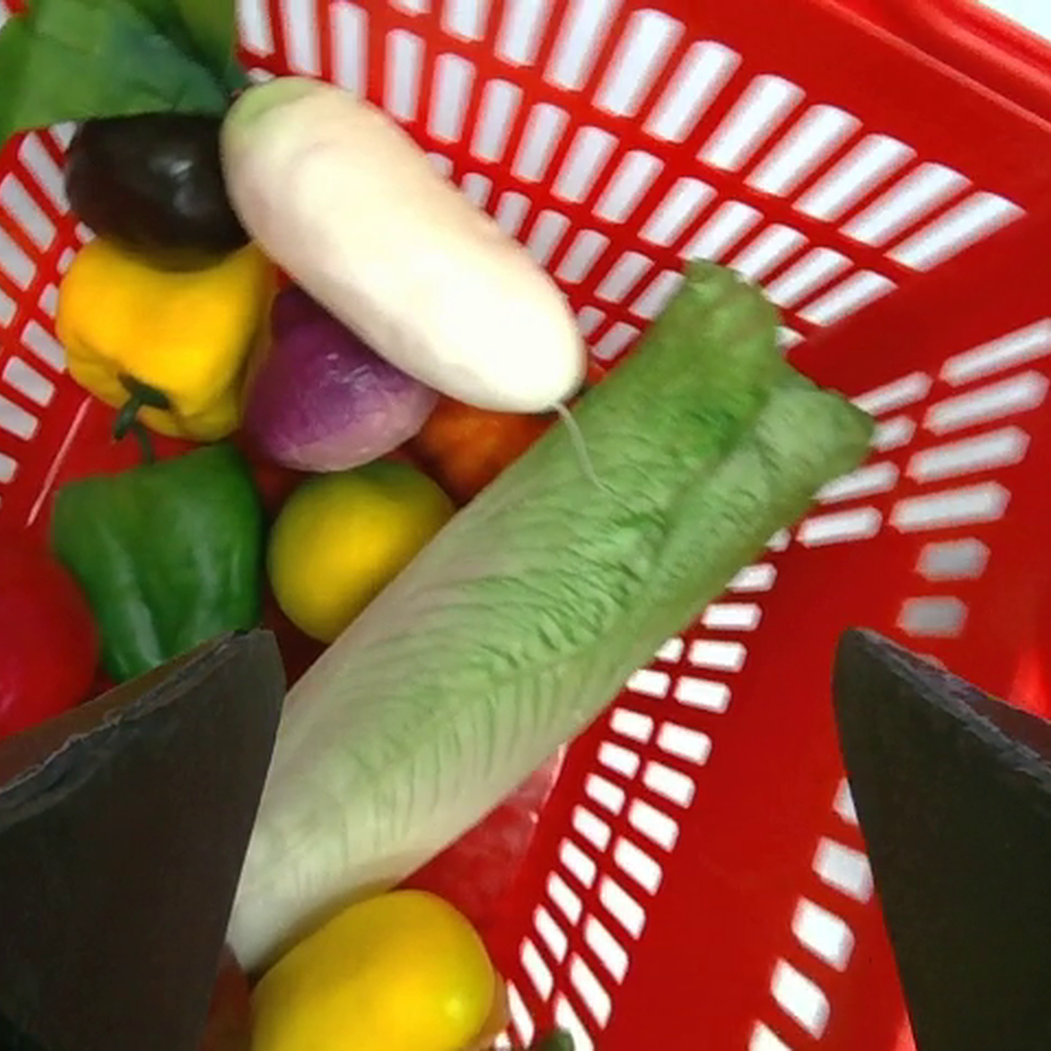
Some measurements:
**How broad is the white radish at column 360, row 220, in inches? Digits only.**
2.0

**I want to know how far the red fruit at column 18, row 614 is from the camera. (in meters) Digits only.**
0.277

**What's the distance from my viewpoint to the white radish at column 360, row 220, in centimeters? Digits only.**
26.8

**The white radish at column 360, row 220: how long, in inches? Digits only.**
5.1

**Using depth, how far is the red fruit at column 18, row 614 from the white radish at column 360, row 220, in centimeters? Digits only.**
15.5

